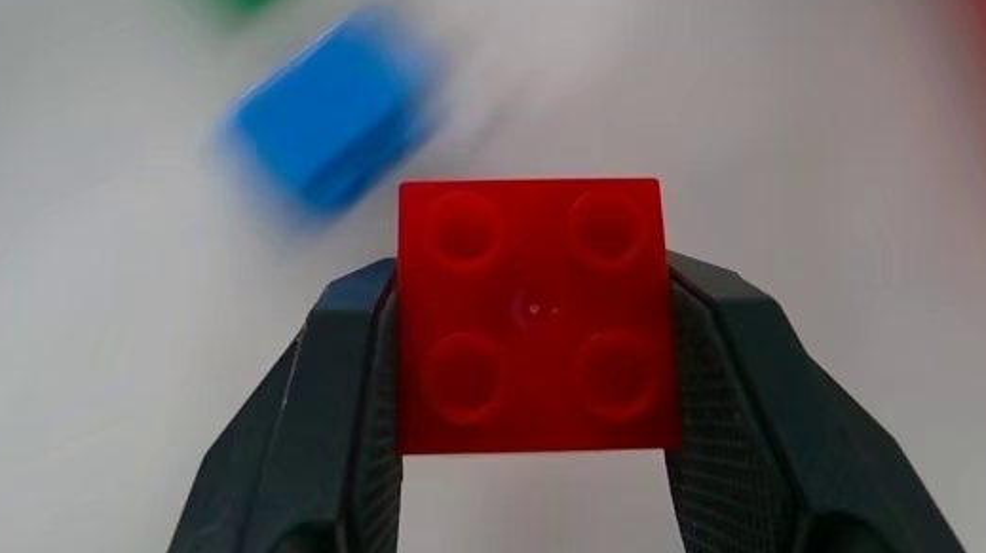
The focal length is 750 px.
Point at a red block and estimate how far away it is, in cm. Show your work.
Location: (536, 314)
Edges: (533, 179), (538, 450)
Span in pixels = sqrt((538 - 533)**2 + (450 - 179)**2) = 271 px
Physical span ~ 3.0 cm
Depth = focal length * physical span / span in pixels = 750 * 3.0 / 271 = 8.3 cm
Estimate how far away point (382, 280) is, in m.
0.084
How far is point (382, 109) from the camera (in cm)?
13.2
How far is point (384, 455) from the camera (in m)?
0.071
